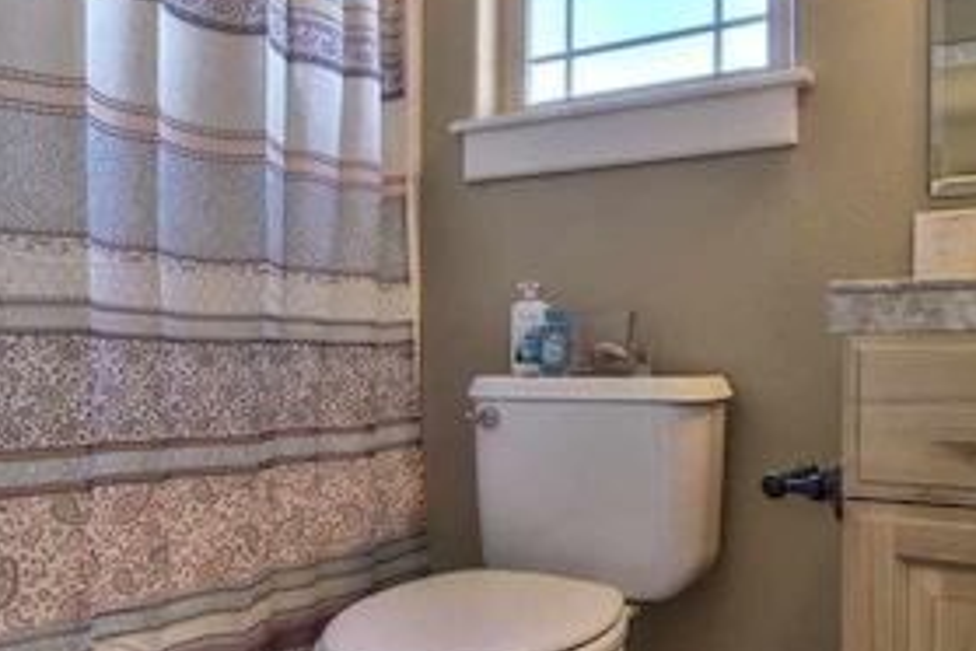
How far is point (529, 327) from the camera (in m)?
1.593
